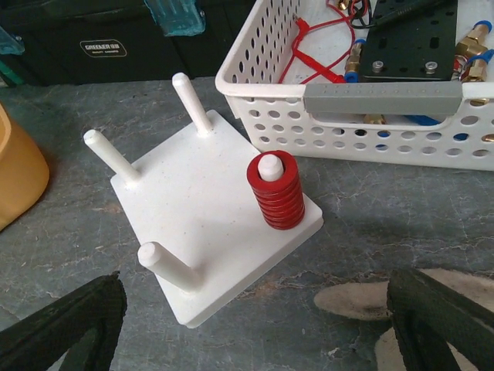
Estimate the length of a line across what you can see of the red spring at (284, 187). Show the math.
Real span ≈ 2.7 cm
Edge pixels: (256, 197), (300, 183)
Span in the image = √((300 − 256)² + (197 − 183)²) = 46 px
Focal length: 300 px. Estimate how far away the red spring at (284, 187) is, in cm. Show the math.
Distance from the camera = focal length × real span / span in the image = 300 × 2.7 / 46 = 17.6 cm
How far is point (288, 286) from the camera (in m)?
0.198
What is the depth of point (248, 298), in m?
0.200
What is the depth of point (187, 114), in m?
0.323
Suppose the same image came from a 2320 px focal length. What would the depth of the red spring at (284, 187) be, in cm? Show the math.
Distance from the camera = focal length × real span / span in the image = 2320 × 2.7 / 46 = 136.2 cm
